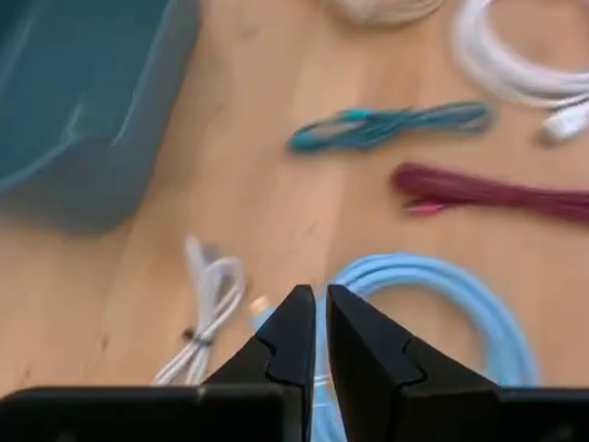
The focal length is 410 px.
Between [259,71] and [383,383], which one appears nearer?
[383,383]

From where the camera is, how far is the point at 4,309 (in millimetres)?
268

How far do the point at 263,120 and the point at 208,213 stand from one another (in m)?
0.09

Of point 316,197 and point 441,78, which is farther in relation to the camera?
point 441,78

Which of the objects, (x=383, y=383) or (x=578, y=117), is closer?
(x=383, y=383)

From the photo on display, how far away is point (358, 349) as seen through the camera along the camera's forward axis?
7.5 centimetres

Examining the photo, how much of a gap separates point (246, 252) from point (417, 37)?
22.8cm

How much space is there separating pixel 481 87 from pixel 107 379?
13.51 inches

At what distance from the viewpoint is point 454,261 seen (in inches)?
10.92

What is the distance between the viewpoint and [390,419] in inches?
2.39

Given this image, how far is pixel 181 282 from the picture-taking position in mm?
274

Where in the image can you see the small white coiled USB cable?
(203, 310)

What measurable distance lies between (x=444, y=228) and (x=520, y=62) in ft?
0.48

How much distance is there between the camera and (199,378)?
25.3cm

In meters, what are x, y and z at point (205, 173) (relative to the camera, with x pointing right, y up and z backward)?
(-0.066, 0.035, -0.301)

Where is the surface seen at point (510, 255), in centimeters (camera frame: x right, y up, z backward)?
(14.5, -2.3, -27.9)

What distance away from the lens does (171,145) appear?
1.016 ft

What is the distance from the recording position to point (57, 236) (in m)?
0.28
